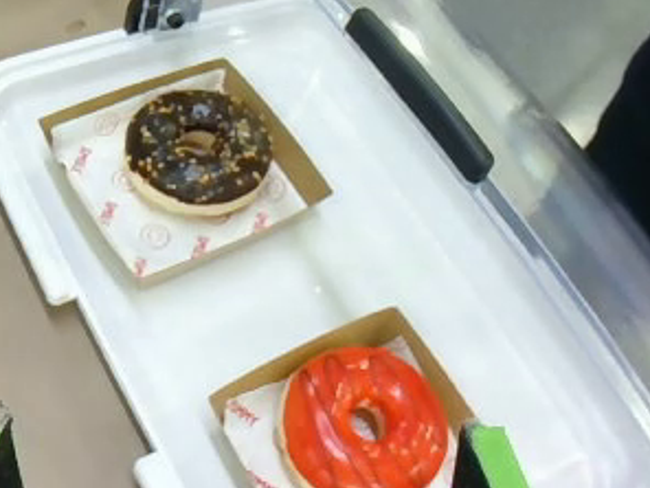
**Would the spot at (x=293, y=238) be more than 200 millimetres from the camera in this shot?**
Yes.

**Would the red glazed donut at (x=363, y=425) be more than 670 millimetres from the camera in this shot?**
No.

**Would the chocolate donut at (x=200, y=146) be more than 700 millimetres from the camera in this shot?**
No.

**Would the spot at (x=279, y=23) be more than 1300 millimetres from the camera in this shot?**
No.

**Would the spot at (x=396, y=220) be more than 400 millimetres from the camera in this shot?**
Yes.

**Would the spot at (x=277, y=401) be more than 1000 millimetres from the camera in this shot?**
No.

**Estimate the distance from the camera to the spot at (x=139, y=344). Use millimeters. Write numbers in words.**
Four hundred thirty-two millimetres.

